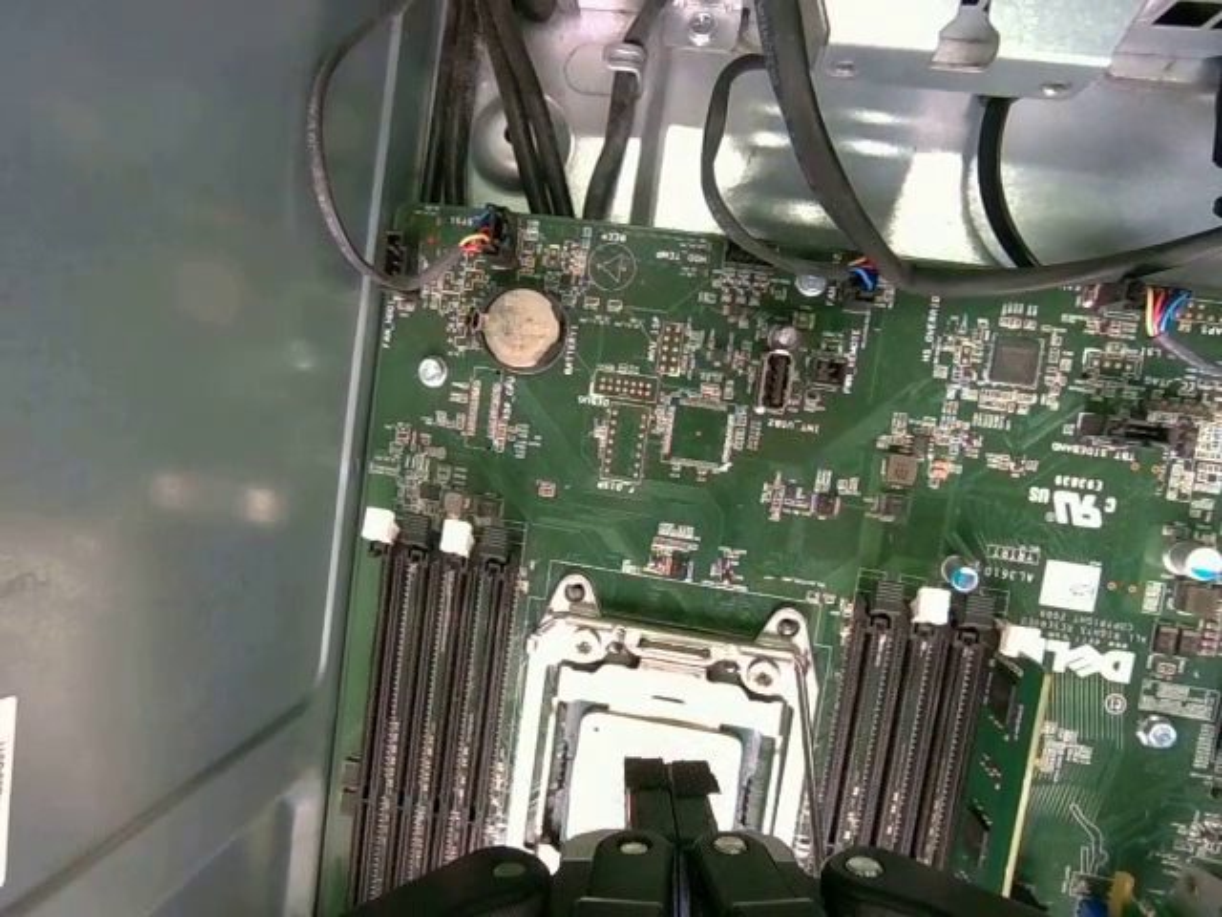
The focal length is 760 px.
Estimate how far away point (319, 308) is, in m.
0.177
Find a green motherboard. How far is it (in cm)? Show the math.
Pixel: (707, 430)
Opposite edges: (356, 564), (1168, 566)
Span in pixels = sqrt((1168 - 356)**2 + (566 - 564)**2) = 812 px
Real span ~ 20.8 cm
Depth = focal length * real span / span in pixels = 760 * 20.8 / 812 = 19.5 cm
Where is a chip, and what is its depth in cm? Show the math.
Pixel: (1016, 354)
Opposite edges: (991, 357), (1040, 364)
Span in pixels = sqrt((1040 - 991)**2 + (364 - 357)**2) = 49 px
Real span ~ 1.2 cm
Depth = focal length * real span / span in pixels = 760 * 1.2 / 49 = 18.6 cm
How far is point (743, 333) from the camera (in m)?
0.192
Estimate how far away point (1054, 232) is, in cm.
19.4
